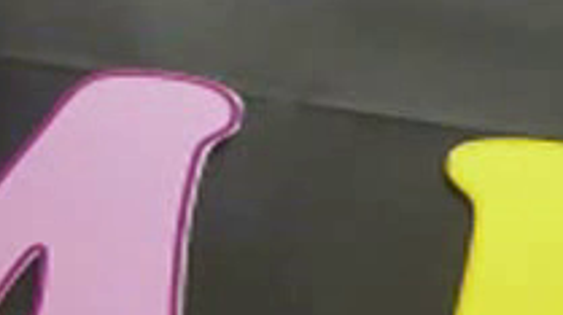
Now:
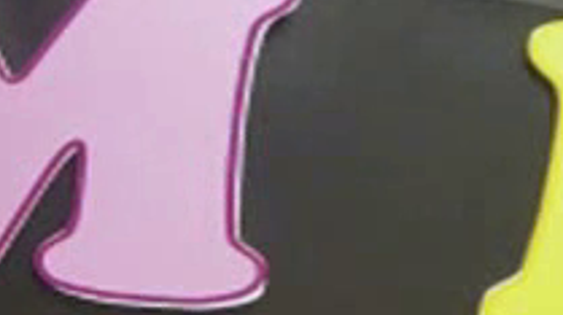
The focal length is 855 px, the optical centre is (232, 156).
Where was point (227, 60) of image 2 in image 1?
[174, 177]
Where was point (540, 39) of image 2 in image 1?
[459, 157]
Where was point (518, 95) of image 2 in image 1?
[438, 208]
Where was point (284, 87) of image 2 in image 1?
[224, 202]
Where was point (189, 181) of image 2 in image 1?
[139, 282]
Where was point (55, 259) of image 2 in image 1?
out of view
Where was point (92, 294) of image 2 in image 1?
out of view
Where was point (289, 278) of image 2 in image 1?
out of view
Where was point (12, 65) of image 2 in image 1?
out of view
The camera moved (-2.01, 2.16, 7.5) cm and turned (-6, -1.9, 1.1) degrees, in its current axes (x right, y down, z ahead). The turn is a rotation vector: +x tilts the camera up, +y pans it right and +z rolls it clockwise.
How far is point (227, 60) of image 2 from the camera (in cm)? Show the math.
Same point in image 1: (174, 177)
Lens distortion: too large to triangulate
Depth ≈ 60.1 cm
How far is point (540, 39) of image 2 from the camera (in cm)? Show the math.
Same point in image 1: (459, 157)
Lens distortion: too large to triangulate
Depth ≈ 61.9 cm
